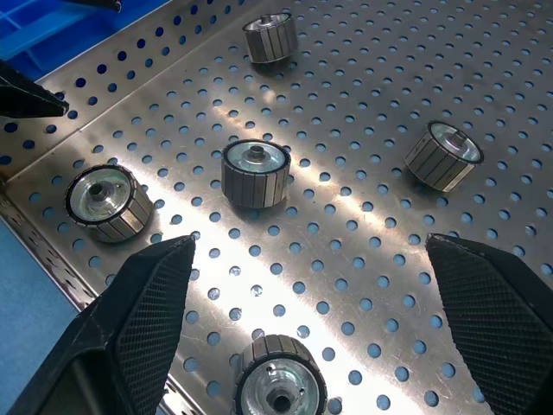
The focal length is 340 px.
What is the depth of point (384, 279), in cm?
19.2
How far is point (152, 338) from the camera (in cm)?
7.1
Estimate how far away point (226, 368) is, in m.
0.168
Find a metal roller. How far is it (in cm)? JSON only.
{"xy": [444, 156], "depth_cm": 19.2}
